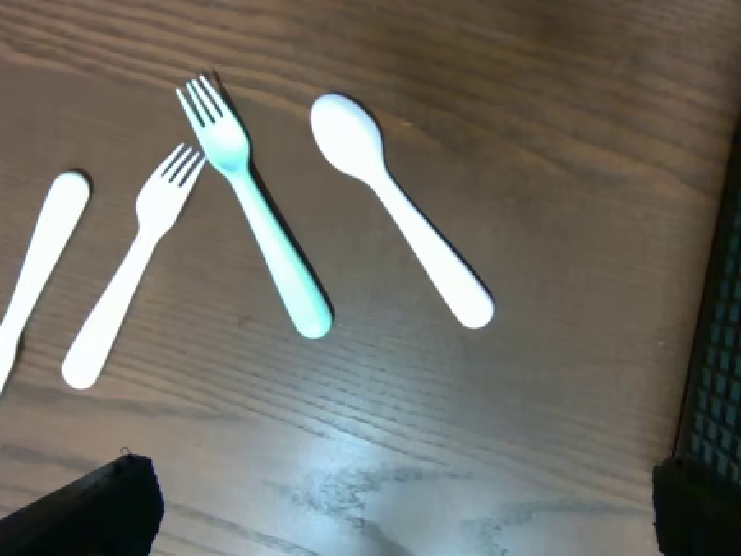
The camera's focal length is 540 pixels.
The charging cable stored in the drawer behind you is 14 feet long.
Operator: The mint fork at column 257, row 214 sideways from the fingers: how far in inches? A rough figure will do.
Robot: 3 inches to the left
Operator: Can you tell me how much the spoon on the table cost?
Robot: I can't tell what the spoon cost from this photo.
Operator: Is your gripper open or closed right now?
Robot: My gripper is open, with its two fingers spread wide apart.
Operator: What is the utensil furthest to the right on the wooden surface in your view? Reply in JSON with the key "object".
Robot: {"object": "spoon"}
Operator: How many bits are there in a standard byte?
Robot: Eight bits
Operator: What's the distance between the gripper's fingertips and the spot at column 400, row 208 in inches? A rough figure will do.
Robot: 9 inches
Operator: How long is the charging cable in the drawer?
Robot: The charging cable is 14 feet long.
